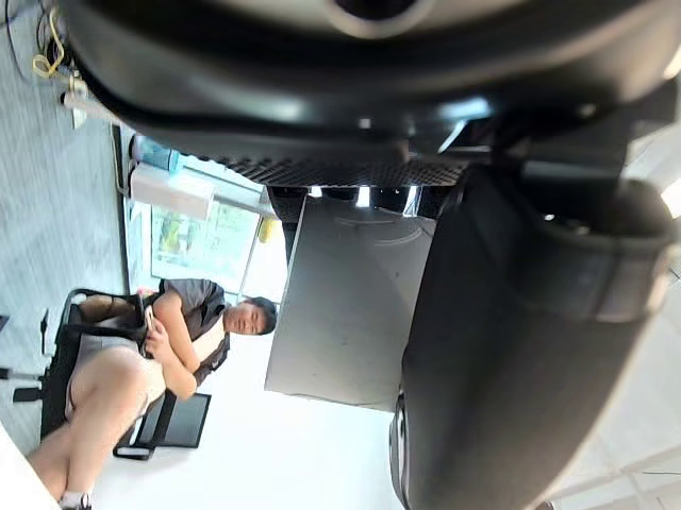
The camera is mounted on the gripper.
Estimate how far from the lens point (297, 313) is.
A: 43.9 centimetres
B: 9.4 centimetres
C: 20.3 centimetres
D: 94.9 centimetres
B
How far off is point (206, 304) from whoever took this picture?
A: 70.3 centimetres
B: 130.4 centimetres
B
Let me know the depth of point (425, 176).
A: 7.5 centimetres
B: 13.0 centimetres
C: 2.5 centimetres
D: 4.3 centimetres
A
